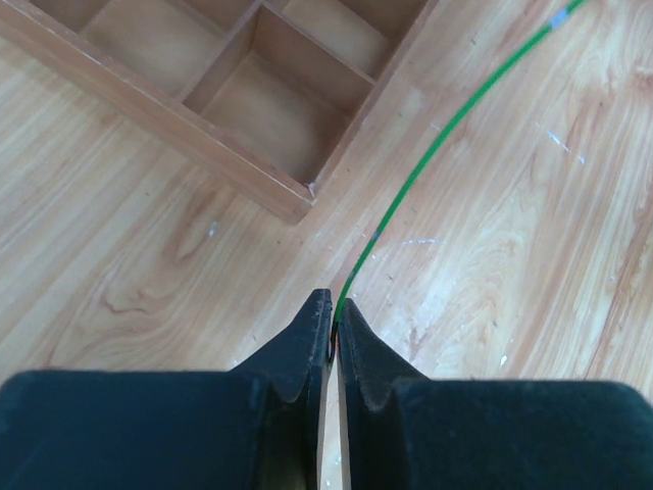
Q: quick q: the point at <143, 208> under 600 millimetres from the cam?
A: yes
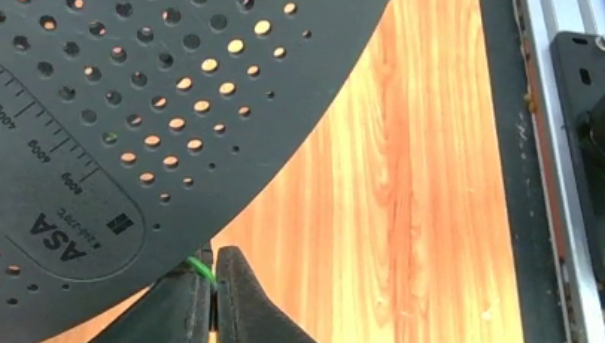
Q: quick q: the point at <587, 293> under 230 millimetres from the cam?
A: no
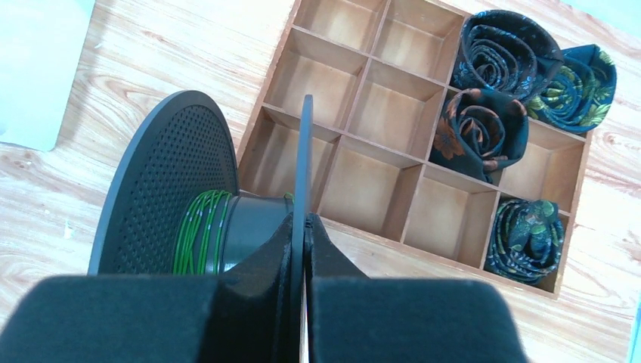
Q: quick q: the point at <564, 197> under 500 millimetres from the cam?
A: yes
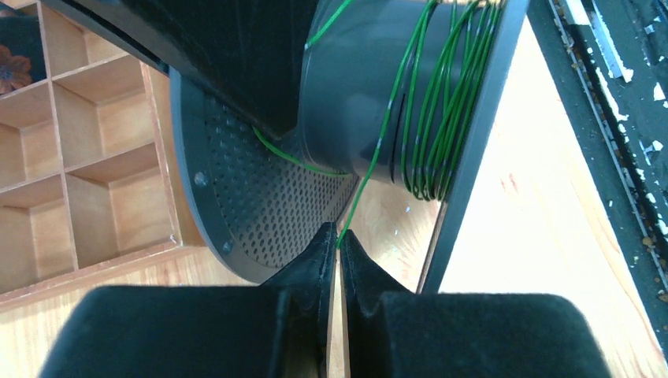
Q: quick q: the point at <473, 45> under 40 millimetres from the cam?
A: no
